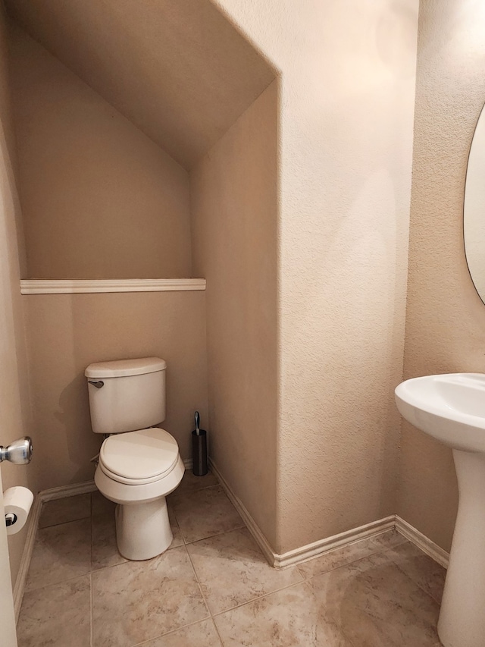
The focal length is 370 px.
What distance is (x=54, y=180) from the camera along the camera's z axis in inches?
82.7

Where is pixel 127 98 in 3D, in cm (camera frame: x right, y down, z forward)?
(-61, -120, 197)

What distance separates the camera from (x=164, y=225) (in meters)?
2.35

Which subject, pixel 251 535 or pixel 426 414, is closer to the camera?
pixel 426 414

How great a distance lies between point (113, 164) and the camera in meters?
2.21

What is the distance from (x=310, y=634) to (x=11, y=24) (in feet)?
10.1

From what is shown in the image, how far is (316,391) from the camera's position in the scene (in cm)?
145

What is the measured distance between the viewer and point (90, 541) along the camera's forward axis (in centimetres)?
166

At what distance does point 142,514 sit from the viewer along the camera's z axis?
1529 mm

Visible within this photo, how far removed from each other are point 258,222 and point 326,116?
44cm

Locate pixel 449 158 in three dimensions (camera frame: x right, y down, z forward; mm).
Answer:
(773, -616, 1374)

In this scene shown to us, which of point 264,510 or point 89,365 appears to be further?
point 89,365

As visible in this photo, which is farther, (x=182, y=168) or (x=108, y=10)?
(x=182, y=168)

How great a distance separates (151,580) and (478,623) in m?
1.11

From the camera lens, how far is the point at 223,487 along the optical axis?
206 centimetres

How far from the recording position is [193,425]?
229cm

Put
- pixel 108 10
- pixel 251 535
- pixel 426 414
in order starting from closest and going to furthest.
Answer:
pixel 426 414
pixel 108 10
pixel 251 535

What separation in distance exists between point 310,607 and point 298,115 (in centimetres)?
173

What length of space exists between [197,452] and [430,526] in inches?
48.9

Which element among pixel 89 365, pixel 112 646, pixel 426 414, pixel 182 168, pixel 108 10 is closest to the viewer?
pixel 426 414

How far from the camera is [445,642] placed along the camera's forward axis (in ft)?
3.79

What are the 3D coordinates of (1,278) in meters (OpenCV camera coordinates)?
(-0.91, -0.17, 1.39)

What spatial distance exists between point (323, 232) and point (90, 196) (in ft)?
4.95
